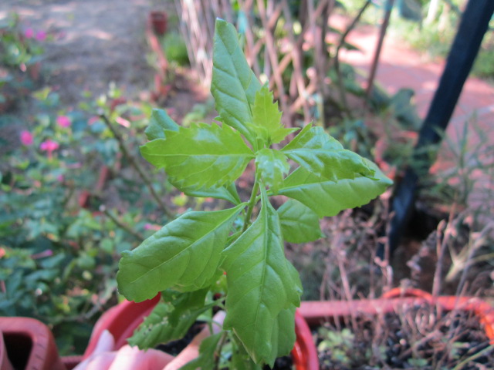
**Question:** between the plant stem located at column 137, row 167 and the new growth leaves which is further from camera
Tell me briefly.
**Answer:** The plant stem is further away.

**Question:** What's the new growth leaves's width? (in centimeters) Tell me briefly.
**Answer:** 12.6 centimeters or so.

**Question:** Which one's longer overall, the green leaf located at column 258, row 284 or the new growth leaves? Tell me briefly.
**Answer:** The new growth leaves, I'd say.

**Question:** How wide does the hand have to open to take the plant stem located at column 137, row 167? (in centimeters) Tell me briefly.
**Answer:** The plant stem located at column 137, row 167: about 0.6 centimeters.

